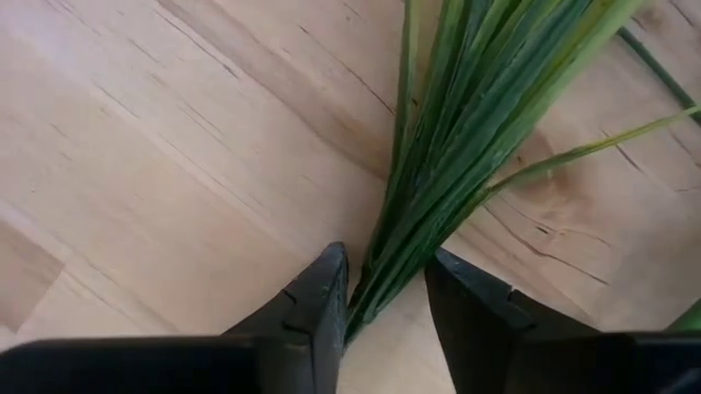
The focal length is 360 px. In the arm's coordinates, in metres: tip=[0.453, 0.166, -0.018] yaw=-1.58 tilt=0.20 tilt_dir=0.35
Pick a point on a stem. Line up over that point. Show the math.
Stem: pixel (383, 278)
Going straight down, the gripper lands at: (392, 257)
Error right in the image ≈ -0.003 m
Error up in the image ≈ -0.001 m
Image right, in the arm's axes = (cos(yaw), sin(yaw)) = (cos(-1.58), sin(-1.58)) = (-0.009, -1.000)
Image up, in the arm's axes = (-sin(yaw), cos(yaw)) = (1.000, -0.009)
Move = error right × image right + error up × image up = -0.003 × (-0.009, -1.000) + (-0.001) × (1.000, -0.009) = (-0.001, 0.003) m
New position = tip + move = (0.453, 0.166) + (-0.001, 0.003) = (0.452, 0.169) m
Length of the move = √((-0.001)² + 0.003²) = 0.003 m
Lined up to begin with (within 0.02 m)? 0.003 < 0.02, so yes
